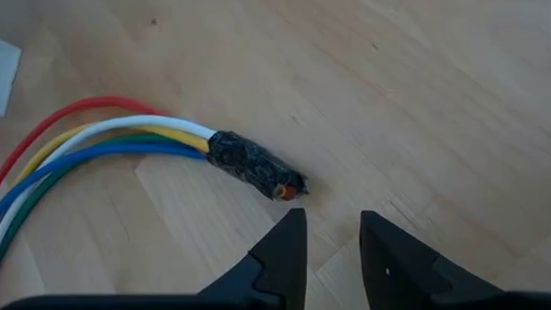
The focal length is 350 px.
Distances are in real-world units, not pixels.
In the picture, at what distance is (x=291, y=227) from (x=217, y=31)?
0.131 m

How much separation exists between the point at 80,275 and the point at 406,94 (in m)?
0.190

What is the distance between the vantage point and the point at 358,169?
135mm

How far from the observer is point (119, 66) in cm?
21.6

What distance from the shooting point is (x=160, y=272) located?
16.8 centimetres

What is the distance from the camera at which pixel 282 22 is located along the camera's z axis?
16.8 cm

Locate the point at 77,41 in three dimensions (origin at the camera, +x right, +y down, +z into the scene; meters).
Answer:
(-0.132, -0.075, 0.242)

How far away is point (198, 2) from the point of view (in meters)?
0.197

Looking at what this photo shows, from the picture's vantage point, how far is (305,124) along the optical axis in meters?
0.150

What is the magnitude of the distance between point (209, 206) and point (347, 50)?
93 millimetres

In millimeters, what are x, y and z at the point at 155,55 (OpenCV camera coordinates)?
(-68, -56, 204)

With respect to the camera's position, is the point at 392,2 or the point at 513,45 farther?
the point at 392,2

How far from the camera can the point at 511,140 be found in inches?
4.44

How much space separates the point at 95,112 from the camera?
0.218 metres

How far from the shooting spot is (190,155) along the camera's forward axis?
171 mm

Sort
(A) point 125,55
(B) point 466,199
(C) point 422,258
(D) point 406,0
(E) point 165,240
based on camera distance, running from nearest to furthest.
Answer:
(C) point 422,258 < (B) point 466,199 < (D) point 406,0 < (E) point 165,240 < (A) point 125,55

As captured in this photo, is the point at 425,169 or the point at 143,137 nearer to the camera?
the point at 425,169

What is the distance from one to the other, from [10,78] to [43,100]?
49mm

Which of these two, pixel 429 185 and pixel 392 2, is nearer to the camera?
pixel 429 185

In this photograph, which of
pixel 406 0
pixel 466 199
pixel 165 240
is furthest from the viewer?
pixel 165 240

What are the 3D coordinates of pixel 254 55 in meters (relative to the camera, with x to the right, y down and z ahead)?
(-0.010, -0.048, 0.171)

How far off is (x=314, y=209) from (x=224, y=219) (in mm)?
44
